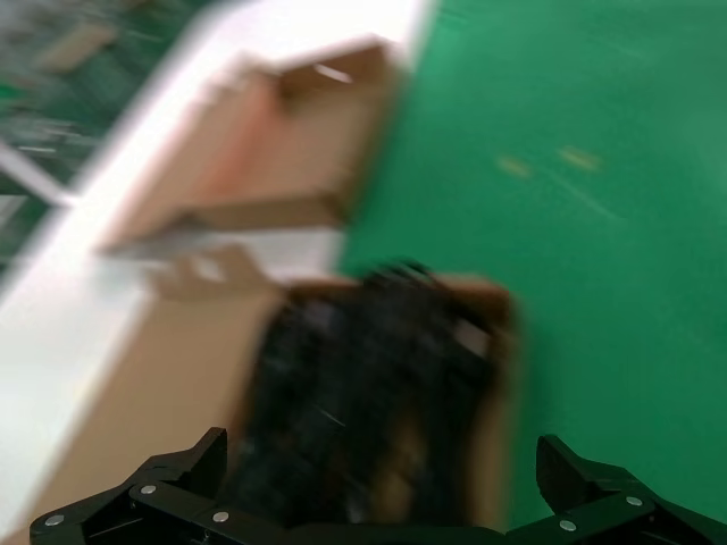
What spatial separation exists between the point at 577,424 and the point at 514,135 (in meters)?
0.263

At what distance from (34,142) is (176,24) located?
123.2 cm

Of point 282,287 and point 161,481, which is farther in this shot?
point 282,287

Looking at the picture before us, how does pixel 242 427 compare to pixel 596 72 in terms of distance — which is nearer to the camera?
pixel 242 427

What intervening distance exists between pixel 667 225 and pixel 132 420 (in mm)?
431

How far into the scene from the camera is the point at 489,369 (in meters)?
0.279

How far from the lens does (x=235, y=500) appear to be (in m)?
0.280

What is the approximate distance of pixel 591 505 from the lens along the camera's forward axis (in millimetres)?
96

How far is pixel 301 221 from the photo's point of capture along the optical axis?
42.5 centimetres

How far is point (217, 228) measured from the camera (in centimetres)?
47.2

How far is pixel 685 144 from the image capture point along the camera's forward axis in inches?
13.02

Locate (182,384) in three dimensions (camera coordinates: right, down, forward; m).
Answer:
(-0.145, 0.093, 0.360)

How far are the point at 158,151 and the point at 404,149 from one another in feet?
1.333

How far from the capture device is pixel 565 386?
26.9cm

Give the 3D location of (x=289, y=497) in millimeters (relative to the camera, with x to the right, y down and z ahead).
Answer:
(-43, 136, 264)

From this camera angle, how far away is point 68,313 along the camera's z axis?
0.514 metres

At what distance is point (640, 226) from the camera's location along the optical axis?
308 millimetres

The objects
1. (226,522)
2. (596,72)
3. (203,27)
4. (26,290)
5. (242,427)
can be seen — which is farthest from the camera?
(203,27)

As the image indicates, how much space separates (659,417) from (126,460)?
0.364 metres

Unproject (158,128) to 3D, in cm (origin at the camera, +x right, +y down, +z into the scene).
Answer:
(-32.2, -22.5, 70.5)

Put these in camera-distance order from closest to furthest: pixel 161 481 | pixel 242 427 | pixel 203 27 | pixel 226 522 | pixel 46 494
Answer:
pixel 226 522
pixel 161 481
pixel 242 427
pixel 46 494
pixel 203 27

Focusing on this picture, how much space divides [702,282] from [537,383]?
0.118 meters

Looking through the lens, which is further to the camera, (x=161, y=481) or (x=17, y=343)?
(x=17, y=343)
